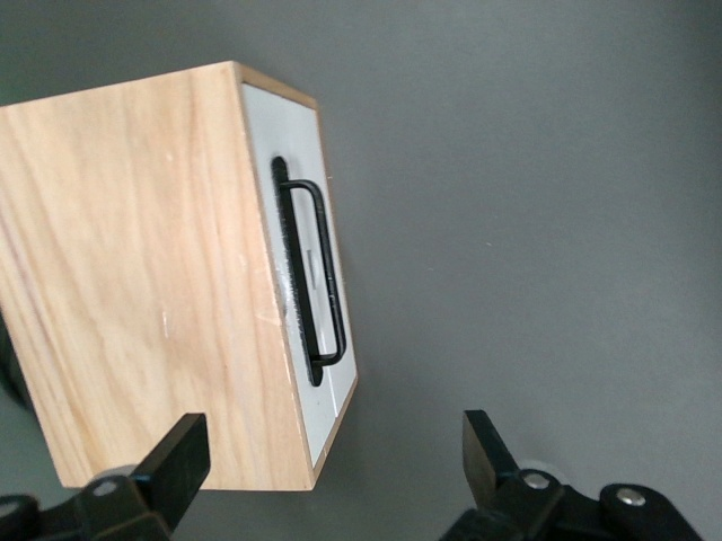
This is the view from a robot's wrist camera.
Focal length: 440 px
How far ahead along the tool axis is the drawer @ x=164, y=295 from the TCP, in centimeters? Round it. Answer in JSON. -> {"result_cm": 19}
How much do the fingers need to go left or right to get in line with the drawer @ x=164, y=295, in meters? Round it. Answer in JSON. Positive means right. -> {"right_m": -0.15}
